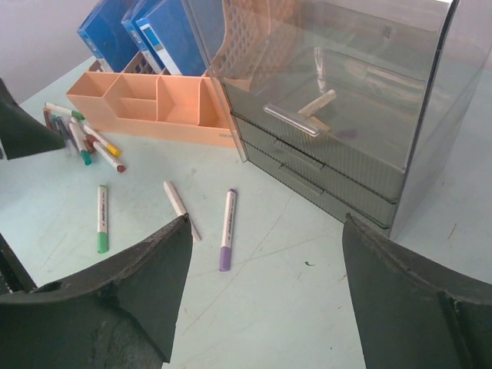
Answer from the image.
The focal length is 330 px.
Horizontally speaking, is the white marker at 103,236 between the purple marker at 227,227 and the right edge of the image? Answer: No.
If a tool must reach the purple marker at 227,227 from the side not facing the white marker at 103,236, is that right or left, from the camera's view? Answer: Right.
